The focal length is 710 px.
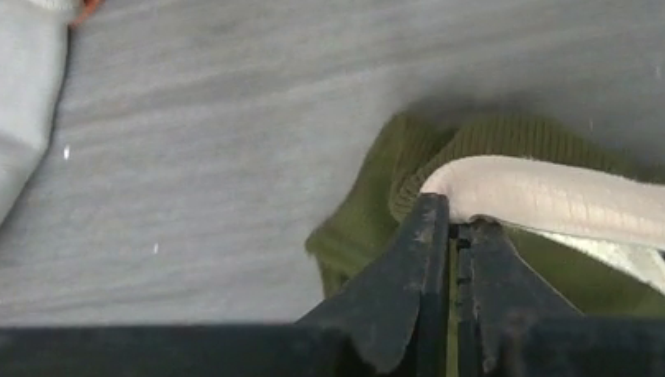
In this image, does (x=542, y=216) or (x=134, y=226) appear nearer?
(x=542, y=216)

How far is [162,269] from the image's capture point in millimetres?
265

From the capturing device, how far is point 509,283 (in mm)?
95

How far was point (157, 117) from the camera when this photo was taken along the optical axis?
0.249 meters

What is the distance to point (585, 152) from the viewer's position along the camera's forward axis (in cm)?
19.6

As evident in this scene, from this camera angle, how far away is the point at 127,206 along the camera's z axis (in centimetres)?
26.3

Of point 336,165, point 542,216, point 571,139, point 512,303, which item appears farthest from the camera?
point 336,165

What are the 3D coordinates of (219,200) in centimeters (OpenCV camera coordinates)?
(-3.6, 0.3, 24.9)

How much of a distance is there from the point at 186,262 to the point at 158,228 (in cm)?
1.5

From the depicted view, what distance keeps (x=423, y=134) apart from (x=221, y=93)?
0.228ft

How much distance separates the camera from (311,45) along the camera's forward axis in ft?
0.730

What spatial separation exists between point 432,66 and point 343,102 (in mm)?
31

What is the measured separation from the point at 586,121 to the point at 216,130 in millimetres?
120

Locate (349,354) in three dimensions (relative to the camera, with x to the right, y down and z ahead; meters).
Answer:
(0.001, 0.009, 0.040)

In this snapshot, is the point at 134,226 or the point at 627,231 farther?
the point at 134,226

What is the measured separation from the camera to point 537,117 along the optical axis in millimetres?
202

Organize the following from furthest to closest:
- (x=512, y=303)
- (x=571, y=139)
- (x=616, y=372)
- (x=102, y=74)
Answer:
(x=102, y=74) > (x=571, y=139) > (x=512, y=303) > (x=616, y=372)

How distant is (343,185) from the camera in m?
0.231

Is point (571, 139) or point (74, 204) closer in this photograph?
point (571, 139)

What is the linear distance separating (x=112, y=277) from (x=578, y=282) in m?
0.164

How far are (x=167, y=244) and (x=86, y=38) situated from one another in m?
0.074

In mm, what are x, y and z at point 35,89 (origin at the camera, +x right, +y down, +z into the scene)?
(-96, -33, 253)

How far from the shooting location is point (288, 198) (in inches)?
9.42
